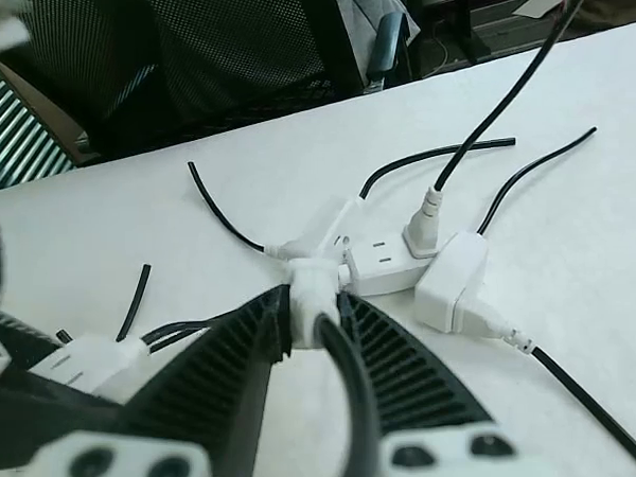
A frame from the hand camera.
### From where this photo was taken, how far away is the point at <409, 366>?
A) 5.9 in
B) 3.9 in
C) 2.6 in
B) 3.9 in

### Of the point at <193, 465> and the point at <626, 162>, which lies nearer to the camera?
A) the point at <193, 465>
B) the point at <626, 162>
A) the point at <193, 465>

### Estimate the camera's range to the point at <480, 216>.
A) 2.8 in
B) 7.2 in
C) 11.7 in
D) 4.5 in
C) 11.7 in

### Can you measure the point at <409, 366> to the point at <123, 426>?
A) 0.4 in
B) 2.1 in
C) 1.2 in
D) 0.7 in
B) 2.1 in

